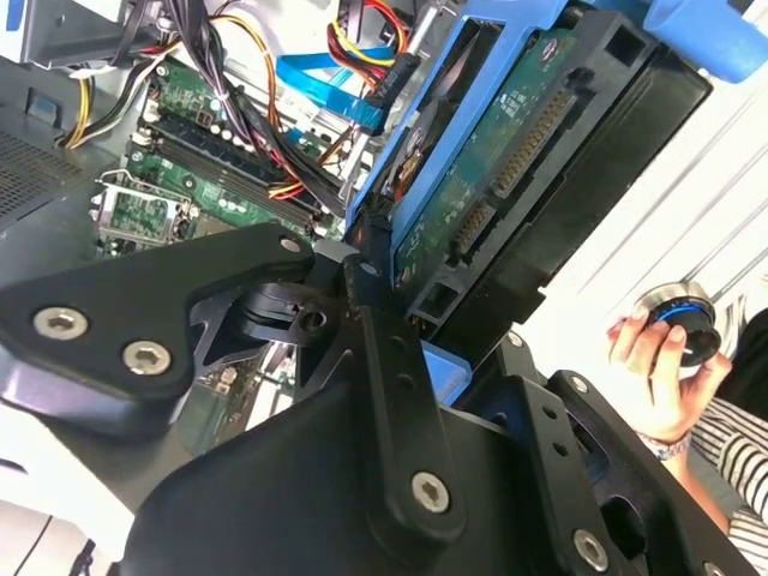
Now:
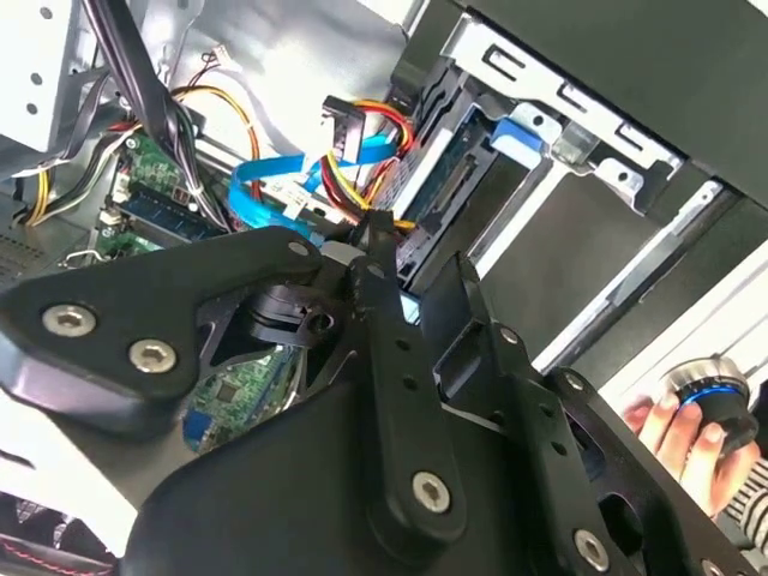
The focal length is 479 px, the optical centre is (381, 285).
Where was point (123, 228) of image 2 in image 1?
[152, 149]
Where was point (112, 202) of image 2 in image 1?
[144, 122]
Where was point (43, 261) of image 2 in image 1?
[81, 176]
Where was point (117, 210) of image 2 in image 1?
[148, 130]
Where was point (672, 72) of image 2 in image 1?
out of view
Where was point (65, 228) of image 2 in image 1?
[98, 154]
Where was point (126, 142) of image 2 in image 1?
[157, 69]
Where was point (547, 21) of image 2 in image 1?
out of view
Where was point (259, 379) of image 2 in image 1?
hidden
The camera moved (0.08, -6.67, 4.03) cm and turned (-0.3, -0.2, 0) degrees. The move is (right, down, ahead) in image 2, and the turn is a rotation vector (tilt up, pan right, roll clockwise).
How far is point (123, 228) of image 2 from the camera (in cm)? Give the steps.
Match in image 1: (152, 149)
Lens distortion: small
With the camera's turn undone = (152, 149) rotated by (0.3, 0.2, 0) degrees = (154, 147)
Parallax in y = 147 − 228 = -81 px
Pixels from centre = 147 − 285 = -138 px
Depth = (focal length × move down − pixels from centre × move ahead) / parallax = (479 × (-6.67) − (-138) × 4.03) / (-81) = (-3194.93 − (-556.14)) / (-81) = -2638.79 / (-81) = 32.6 cm
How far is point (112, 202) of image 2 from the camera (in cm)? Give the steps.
Match in image 1: (144, 122)
Lens distortion: small
With the camera's turn undone = (144, 122) rotated by (0.3, 0.2, 0) degrees = (146, 119)
Parallax in y = 119 − 202 = -83 px
Pixels from centre = 119 − 285 = -166 px
Depth = (focal length × move down − pixels from centre × move ahead) / parallax = (479 × (-6.67) − (-166) × 4.03) / (-83) = (-3194.93 − (-668.98)) / (-83) = -2525.95 / (-83) = 30.4 cm
